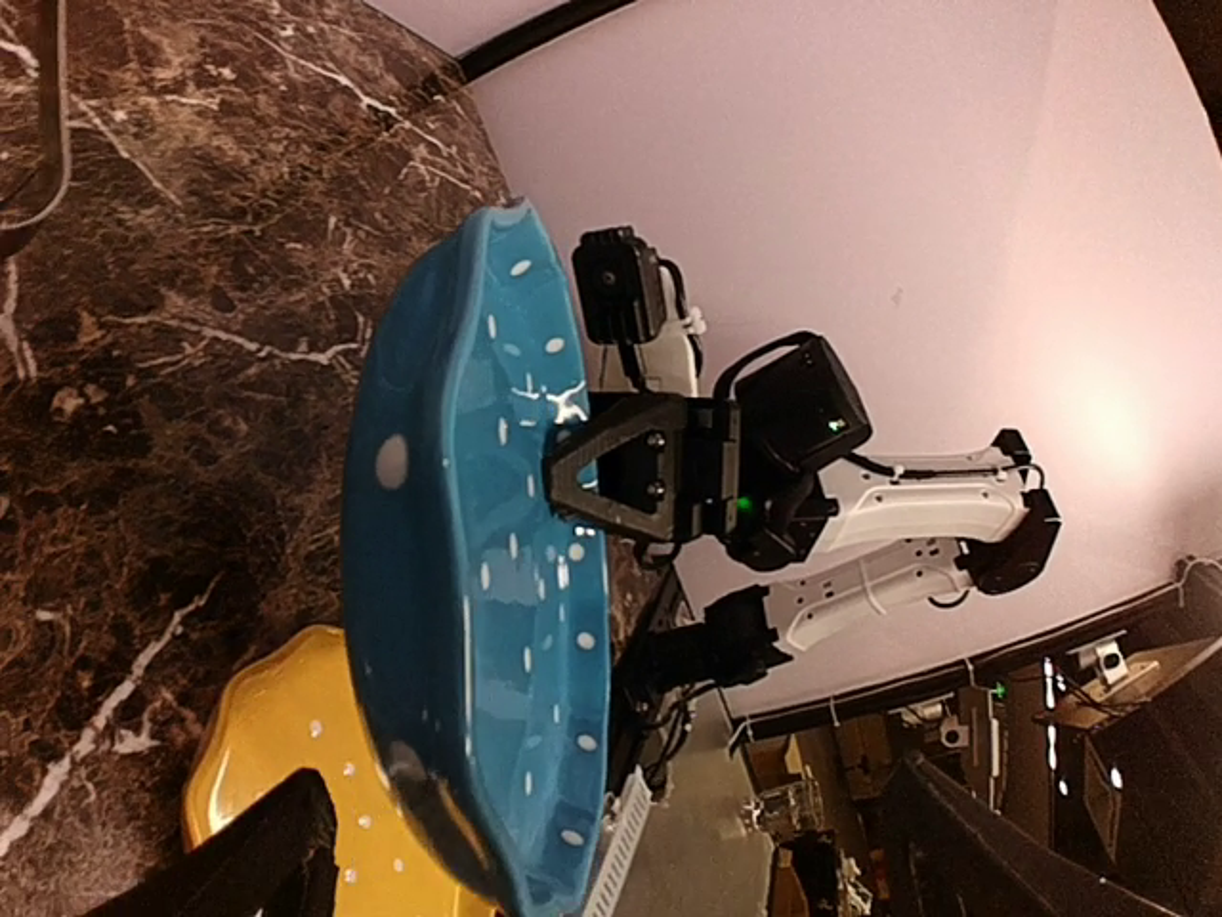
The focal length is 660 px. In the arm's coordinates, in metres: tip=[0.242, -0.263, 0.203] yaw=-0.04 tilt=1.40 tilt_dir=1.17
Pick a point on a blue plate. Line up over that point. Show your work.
Blue plate: at (472, 730)
Going straight down, the gripper lands at: (469, 819)
Gap right in the picture ≈ -0.013 m
Gap up in the picture ≈ 0.011 m
Picture right, in the arm's axes = (cos(yaw), sin(yaw)) = (cos(-0.04), sin(-0.04)) = (0.999, -0.040)
Picture up, in the arm's axes = (-sin(yaw), cos(yaw)) = (0.040, 0.999)
Move = gap right · picture right + gap up · picture up = -0.013 · (0.999, -0.040) + 0.011 · (0.040, 0.999) = (-0.013, 0.012) m
Goal = tip + move = (0.242, -0.263) + (-0.013, 0.012) = (0.229, -0.251) m
Length of the move = √((-0.013)² + 0.012²) = 0.018 m
Lined up already (within 0.02 m)? 0.018 < 0.02, so yes
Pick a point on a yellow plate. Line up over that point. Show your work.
Yellow plate: at (287, 715)
Going straight down, the gripper lands at: (469, 819)
Gap right in the picture ≈ 0.069 m (measured in the arm's xy plane; from this camera angle, the point appears left of the landing spot)
Gap up in the picture ≈ 0.064 m
Picture right, in the arm's axes = (cos(yaw), sin(yaw)) = (cos(-0.04), sin(-0.04)) = (0.999, -0.040)
Picture up, in the arm's axes = (-sin(yaw), cos(yaw)) = (0.040, 0.999)
Move = gap right · picture right + gap up · picture up = 0.069 · (0.999, -0.040) + 0.064 · (0.040, 0.999) = (0.071, 0.061) m
Goal = tip + move = (0.242, -0.263) + (0.071, 0.061) = (0.313, -0.202) m
Length of the move = √(0.071² + 0.061²) = 0.094 m
Lined up already (within 0.02 m)? 0.094 ≥ 0.02, so no
